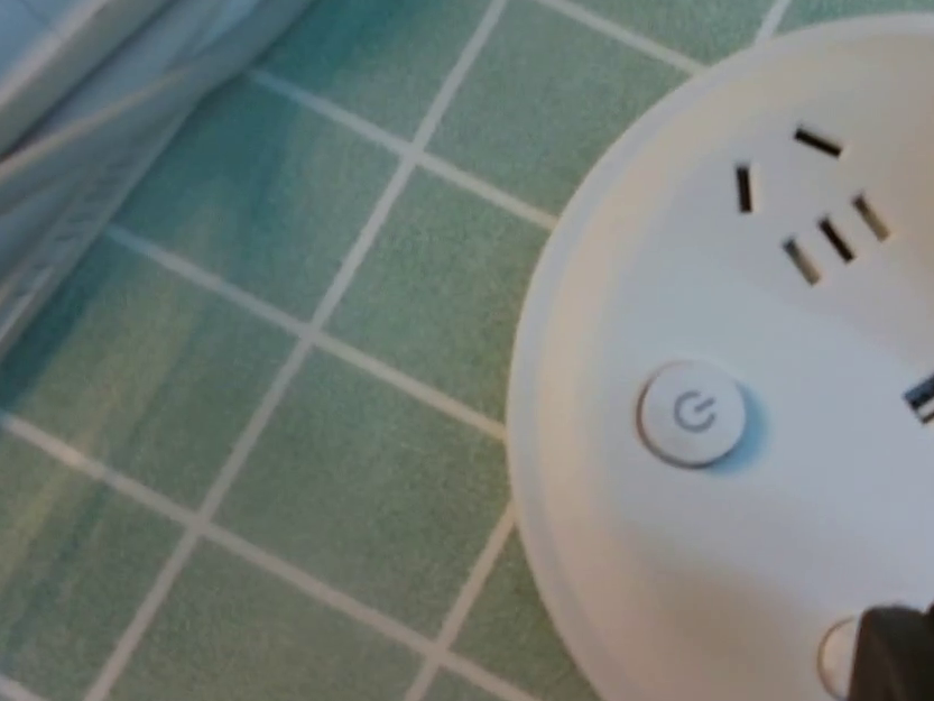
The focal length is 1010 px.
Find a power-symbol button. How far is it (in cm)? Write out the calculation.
Pixel: (692, 413)
Edges: (641, 397), (744, 431)
Span in pixels = √((744 - 641)² + (431 - 397)²) = 108 px
Actual span ≈ 1.5 cm
Distance from the camera = focal length × actual span / span in pixels = 1010 × 1.5 / 108 = 14.0 cm
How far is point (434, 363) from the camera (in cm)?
17.9
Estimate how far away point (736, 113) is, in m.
0.154
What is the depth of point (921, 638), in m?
0.109
